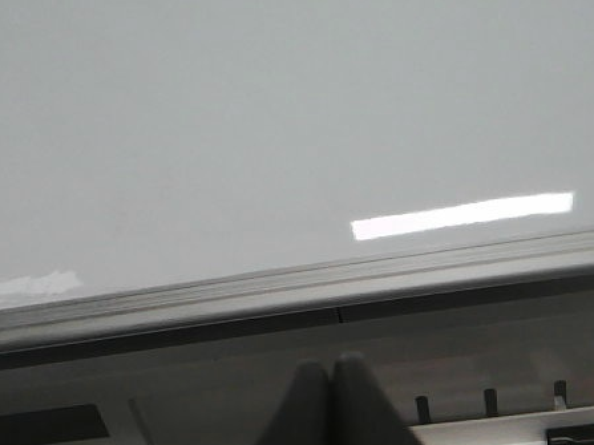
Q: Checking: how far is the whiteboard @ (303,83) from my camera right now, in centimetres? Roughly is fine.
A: The camera is 31 centimetres from the whiteboard @ (303,83).
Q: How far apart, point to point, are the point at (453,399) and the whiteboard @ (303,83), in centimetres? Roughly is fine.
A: They're about 20 centimetres apart.
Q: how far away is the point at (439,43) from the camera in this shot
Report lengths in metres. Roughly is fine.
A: Its depth is about 0.30 metres.
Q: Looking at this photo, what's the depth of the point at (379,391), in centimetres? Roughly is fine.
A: Roughly 10 centimetres from the viewpoint.
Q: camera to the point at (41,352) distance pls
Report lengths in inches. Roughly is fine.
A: That's 13 inches.
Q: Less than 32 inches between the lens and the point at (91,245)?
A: Yes.
